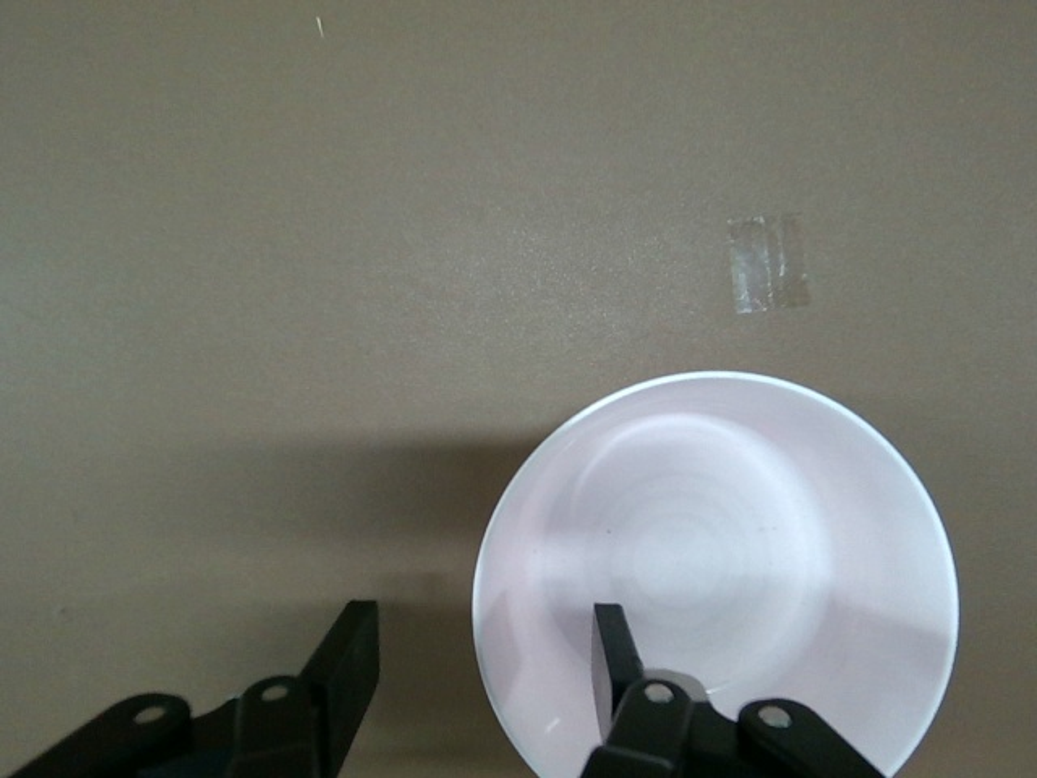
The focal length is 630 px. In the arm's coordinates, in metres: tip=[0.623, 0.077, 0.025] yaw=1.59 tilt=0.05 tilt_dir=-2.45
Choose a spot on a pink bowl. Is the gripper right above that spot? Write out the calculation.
Pink bowl: pixel (729, 550)
Spot straight below the gripper: (484, 633)
Error right in the image ≈ 0.074 m
Error up in the image ≈ 0.012 m
Image right, in the arm's axes = (cos(yaw), sin(yaw)) = (cos(1.59), sin(1.59)) = (-0.019, 1.000)
Image up, in the arm's axes = (-sin(yaw), cos(yaw)) = (-1.000, -0.019)
Move = error right * image right + error up * image up = 0.074 * (-0.019, 1.000) + 0.012 * (-1.000, -0.019) = (-0.013, 0.074) m
Goal = tip + move = (0.623, 0.077) + (-0.013, 0.074) = (0.610, 0.151) m
Length of the move = sqrt((-0.013)^2 + 0.074^2) = 0.075 m
Lined up (within 0.02 m)? 0.075 >= 0.02, so no
